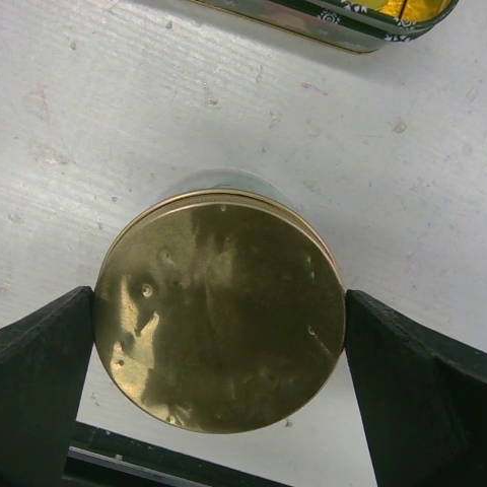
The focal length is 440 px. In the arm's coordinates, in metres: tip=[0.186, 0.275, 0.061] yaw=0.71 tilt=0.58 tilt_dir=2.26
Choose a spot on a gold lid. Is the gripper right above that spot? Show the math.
Gold lid: pixel (219, 304)
Going straight down, the gripper lands at: (218, 296)
Gap right in the picture ≈ 0.000 m
Gap up in the picture ≈ 0.004 m
Picture right, in the arm's axes = (cos(yaw), sin(yaw)) = (cos(0.71), sin(0.71)) = (0.758, 0.652)
Picture up, in the arm's axes = (-sin(yaw), cos(yaw)) = (-0.652, 0.758)
Move = gap right × picture right + gap up × picture up = 0.000 × (0.758, 0.652) + 0.004 × (-0.652, 0.758) = (-0.003, 0.003) m
New position = tip + move = (0.186, 0.275) + (-0.003, 0.003) = (0.183, 0.278) m
Distance to move = √((-0.003)² + 0.003²) = 0.004 m
Lined up (within 0.02 m)? 0.004 < 0.02, so yes
